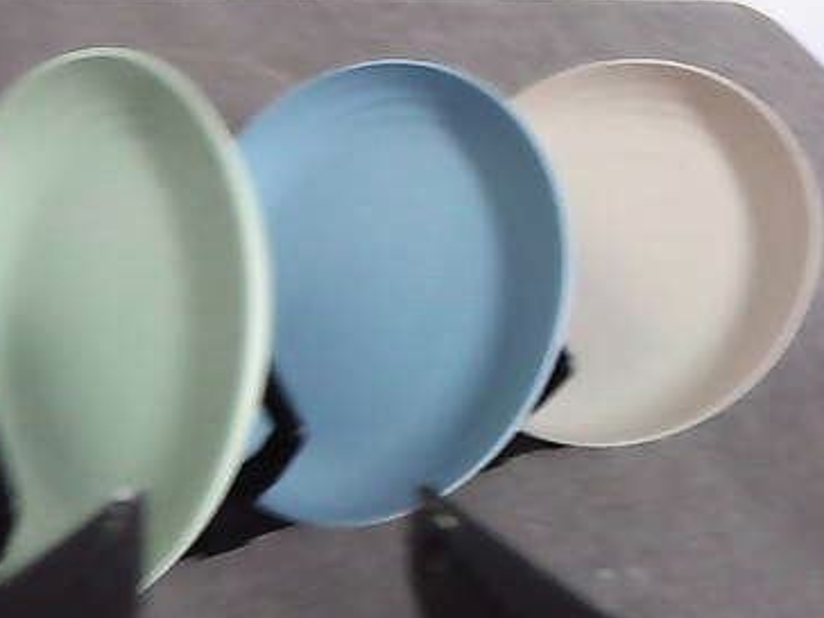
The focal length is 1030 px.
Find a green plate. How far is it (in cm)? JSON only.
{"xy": [93, 247], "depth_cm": 40.3}
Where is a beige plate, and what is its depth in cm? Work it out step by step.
Pixel: (693, 202)
Opposite edges: (663, 62), (679, 428)
Span in pixels = √((679 - 663)² + (428 - 62)²) = 366 px
Physical span ≈ 18.6 cm
Distance from the camera = focal length · physical span / span in pixels = 1030 · 18.6 / 366 = 52.3 cm
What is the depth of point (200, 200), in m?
0.357
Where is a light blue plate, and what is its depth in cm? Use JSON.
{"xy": [406, 189], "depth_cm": 45.4}
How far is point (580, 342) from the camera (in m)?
0.534
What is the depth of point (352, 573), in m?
0.473
